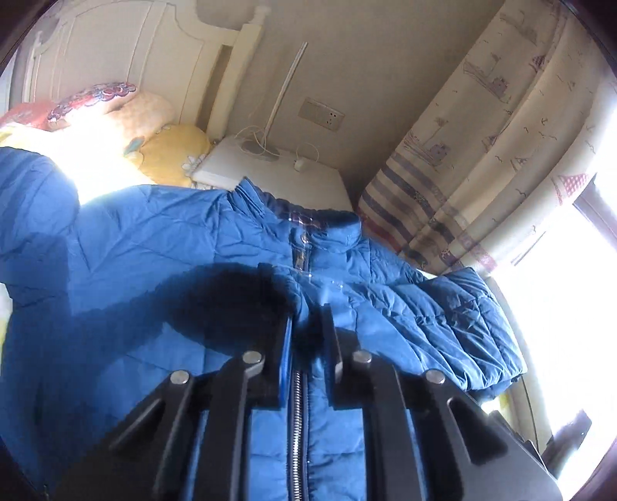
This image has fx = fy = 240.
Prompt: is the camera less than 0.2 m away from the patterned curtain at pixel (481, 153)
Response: no

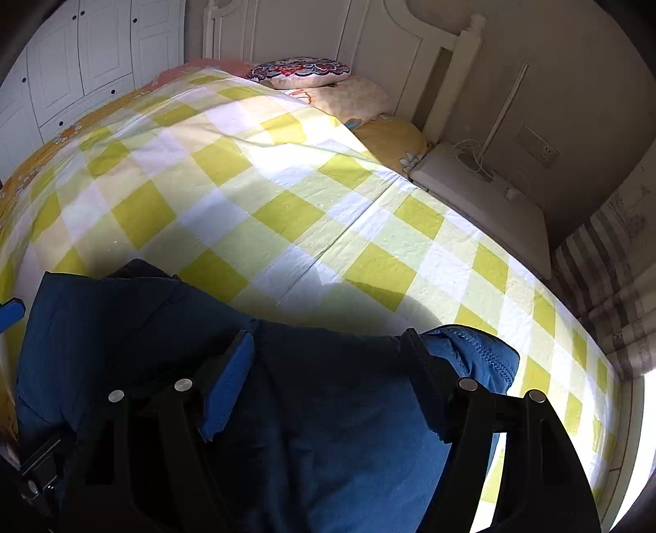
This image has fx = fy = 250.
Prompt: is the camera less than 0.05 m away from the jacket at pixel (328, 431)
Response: no

